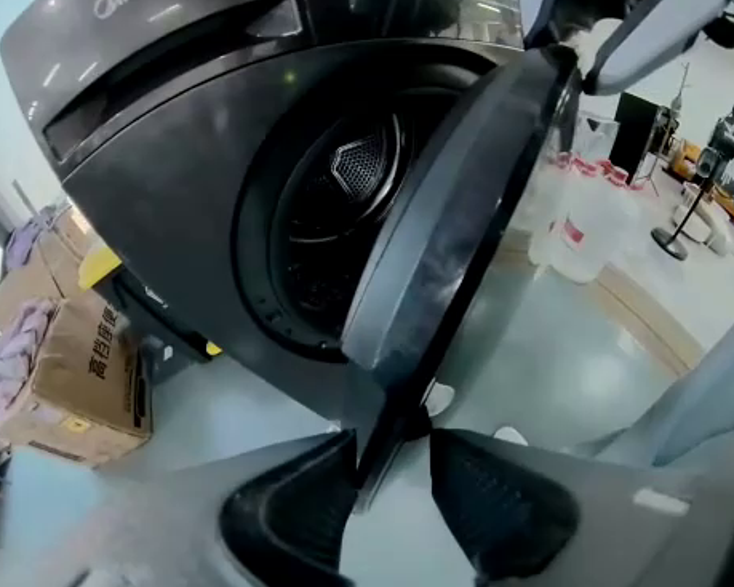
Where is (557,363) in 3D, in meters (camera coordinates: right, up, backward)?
(0.643, -0.230, -0.654)

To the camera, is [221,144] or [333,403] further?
[333,403]

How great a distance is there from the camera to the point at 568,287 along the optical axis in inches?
33.58

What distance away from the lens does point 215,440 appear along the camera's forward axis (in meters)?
0.644

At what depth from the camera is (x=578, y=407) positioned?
54.8cm

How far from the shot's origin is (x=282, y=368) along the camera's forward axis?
0.373m

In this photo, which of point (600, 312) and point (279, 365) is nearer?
point (279, 365)

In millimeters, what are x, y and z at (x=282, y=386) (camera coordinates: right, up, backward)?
(-156, -166, -412)

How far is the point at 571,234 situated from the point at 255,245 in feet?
3.705

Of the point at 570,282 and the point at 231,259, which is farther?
the point at 570,282

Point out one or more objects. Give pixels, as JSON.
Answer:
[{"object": "round door", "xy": [434, 247]}, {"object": "steel drum", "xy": [346, 181]}]

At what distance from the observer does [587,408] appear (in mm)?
538

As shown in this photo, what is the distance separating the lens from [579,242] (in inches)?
30.69

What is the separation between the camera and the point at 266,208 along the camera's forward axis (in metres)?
0.213

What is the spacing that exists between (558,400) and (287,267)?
829mm

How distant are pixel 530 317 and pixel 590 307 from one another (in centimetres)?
34.1

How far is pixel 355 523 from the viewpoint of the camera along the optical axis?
453 millimetres

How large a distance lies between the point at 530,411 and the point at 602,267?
76.7cm
